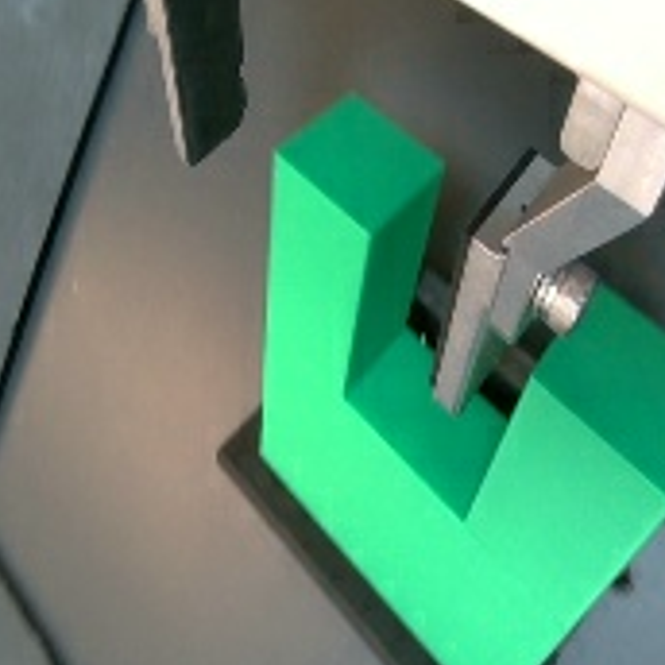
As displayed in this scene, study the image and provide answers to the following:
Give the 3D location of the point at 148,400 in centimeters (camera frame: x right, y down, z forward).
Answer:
(-8.7, 2.4, 28.0)

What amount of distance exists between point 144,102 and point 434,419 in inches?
7.60

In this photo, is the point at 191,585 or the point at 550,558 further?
the point at 191,585

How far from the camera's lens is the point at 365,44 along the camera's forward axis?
23.7 centimetres

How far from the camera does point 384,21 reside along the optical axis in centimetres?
23.4

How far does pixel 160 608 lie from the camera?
10.82 inches

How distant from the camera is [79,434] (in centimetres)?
29.9

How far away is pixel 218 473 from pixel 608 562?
0.175 m

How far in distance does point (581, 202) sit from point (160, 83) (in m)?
0.227

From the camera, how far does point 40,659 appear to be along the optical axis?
29.9 cm

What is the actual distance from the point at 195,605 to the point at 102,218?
0.485 feet

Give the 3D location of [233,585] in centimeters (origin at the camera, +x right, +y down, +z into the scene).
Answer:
(-4.3, 8.3, 25.8)

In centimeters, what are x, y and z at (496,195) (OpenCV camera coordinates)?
(3.2, -2.0, 12.1)

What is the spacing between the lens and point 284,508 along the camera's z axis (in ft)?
0.685

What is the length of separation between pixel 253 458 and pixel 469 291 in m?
0.118

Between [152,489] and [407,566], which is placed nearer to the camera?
[407,566]

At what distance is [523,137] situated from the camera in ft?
0.697

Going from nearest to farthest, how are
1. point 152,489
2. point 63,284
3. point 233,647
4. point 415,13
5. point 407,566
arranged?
point 407,566 < point 415,13 < point 233,647 < point 152,489 < point 63,284

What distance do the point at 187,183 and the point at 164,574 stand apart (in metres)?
0.136

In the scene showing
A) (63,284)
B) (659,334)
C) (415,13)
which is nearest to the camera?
(659,334)

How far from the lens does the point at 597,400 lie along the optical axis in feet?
0.388

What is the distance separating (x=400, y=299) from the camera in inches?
6.65
